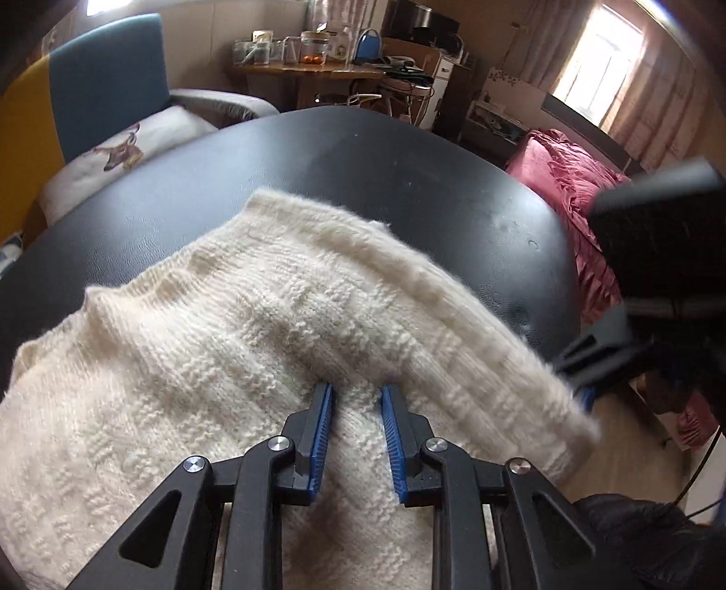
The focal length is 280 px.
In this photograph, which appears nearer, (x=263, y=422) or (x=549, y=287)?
(x=263, y=422)

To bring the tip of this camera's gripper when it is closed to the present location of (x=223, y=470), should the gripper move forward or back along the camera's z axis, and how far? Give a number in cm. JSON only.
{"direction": "back", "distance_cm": 6.2}

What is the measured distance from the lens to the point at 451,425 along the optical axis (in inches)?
4.88

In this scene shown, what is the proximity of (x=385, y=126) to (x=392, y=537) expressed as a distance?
1.879 feet

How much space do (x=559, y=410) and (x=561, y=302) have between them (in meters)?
0.213

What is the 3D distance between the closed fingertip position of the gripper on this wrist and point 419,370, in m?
0.033

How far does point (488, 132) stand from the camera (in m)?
1.859

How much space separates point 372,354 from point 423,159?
360 mm

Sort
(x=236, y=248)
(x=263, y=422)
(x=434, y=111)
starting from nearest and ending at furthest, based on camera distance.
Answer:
(x=263, y=422) → (x=236, y=248) → (x=434, y=111)

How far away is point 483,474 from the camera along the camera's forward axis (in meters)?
0.070

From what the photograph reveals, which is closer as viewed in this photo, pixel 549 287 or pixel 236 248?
pixel 236 248

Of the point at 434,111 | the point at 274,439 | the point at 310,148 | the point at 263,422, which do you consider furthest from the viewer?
the point at 434,111

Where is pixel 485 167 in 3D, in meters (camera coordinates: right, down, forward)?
(0.237, -0.279, 0.425)

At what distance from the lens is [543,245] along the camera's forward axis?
1.031 ft

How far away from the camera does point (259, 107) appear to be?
17.99 inches

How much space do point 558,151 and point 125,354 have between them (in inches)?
71.99

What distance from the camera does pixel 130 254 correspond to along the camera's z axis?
7.21 inches

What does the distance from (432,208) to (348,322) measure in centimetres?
21.5

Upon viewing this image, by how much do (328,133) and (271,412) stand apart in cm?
41.4

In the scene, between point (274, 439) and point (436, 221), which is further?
point (436, 221)

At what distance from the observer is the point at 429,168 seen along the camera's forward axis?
1.168 ft

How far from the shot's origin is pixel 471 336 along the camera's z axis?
134 mm

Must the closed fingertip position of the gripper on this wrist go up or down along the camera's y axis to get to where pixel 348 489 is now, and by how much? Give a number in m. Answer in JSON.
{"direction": "down", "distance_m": 0.042}

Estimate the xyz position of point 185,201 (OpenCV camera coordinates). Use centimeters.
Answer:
(-17.5, -11.9, 22.9)

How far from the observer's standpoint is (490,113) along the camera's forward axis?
5.750 ft

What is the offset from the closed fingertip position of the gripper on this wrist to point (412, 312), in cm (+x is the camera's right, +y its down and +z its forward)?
(3.0, -3.8, 1.8)

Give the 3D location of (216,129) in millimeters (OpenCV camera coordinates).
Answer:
(-370, -498, 544)
